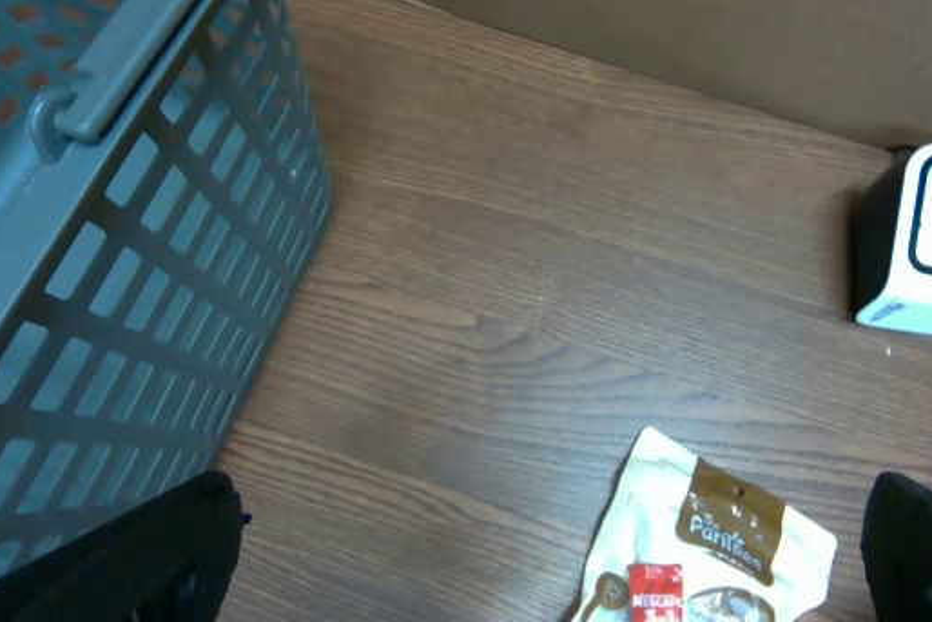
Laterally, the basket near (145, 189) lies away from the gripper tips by 14.4 centimeters left.
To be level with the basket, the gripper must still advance 13.7 centimeters.
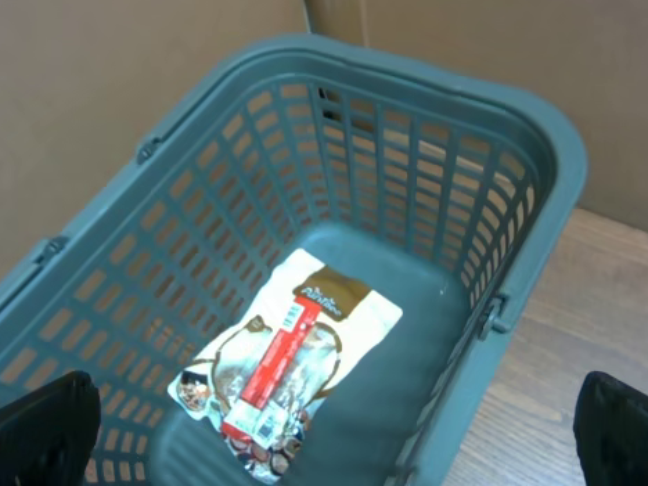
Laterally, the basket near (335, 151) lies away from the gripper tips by 0.6 centimeters right.
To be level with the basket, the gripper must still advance 39.8 centimeters.
